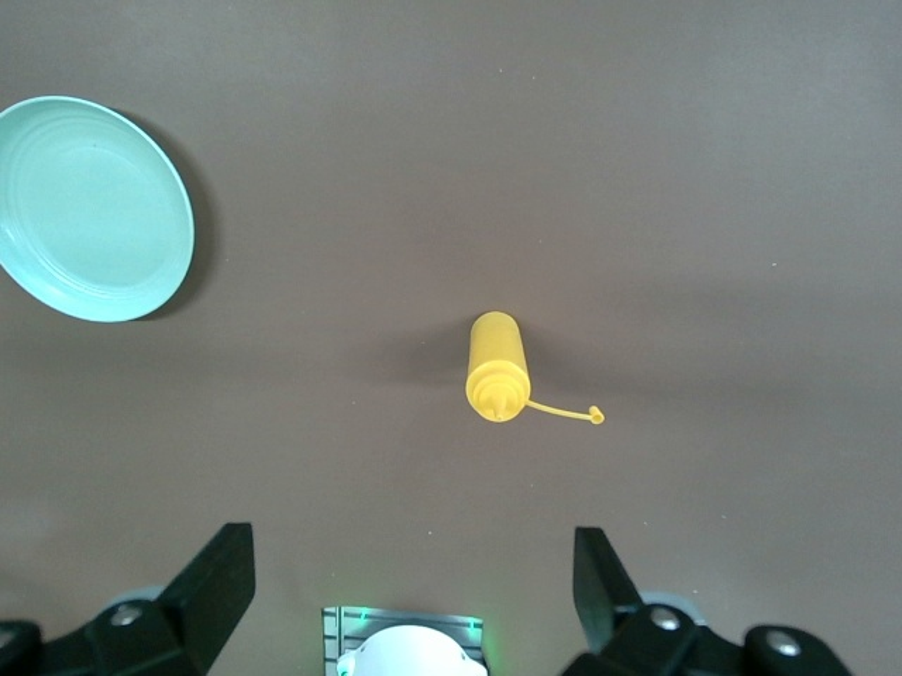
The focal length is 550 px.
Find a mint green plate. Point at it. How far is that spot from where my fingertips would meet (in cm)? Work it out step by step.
Where the fingertips would meet: at (418, 538), depth ≈ 16.4 cm
Mint green plate: at (95, 207), depth ≈ 50.5 cm
Ahead = object depth − fingertip depth = 50.5 − 16.4 = 34.1 cm
Right of the fingertips ≈ -32.5 cm
Down from the fingertips ≈ -18.4 cm
Distance = √(ahead² + right² + down²) = √(34.1² + (-32.5)² + (-18.4)²) = 50.6 cm
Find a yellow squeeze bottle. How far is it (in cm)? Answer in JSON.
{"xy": [499, 387], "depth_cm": 39.3}
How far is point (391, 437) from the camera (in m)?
0.58
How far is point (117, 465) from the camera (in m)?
0.61
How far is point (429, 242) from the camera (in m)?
0.51
